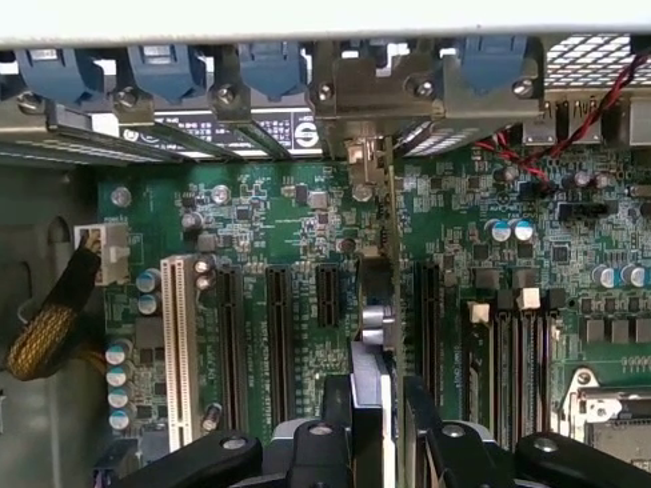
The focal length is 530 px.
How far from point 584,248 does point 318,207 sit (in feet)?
0.37

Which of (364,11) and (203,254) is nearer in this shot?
(364,11)

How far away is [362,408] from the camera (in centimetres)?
12.6

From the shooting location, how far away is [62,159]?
0.566 ft

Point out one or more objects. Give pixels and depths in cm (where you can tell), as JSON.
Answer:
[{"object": "gpu", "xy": [376, 304], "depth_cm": 15.0}, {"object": "green motherboard", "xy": [270, 210], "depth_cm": 22.0}, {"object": "braided cable", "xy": [48, 324]}]

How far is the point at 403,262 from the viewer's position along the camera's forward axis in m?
0.22

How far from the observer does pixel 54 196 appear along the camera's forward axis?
7.88 inches

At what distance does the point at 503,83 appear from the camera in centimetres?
9.9

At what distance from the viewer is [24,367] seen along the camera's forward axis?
6.19 inches

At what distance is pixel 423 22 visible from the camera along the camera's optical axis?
0.215ft

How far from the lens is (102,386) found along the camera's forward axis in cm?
23.1

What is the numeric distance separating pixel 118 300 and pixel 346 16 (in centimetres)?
18.9

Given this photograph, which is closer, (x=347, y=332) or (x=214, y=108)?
(x=214, y=108)

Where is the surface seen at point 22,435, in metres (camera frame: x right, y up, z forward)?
(-0.102, -0.065, 0.179)

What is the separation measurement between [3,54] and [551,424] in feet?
0.76

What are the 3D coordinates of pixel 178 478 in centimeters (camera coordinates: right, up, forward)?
(-2.5, -3.9, 8.9)

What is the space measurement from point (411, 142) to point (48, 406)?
0.528ft

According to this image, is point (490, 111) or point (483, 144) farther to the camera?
point (483, 144)
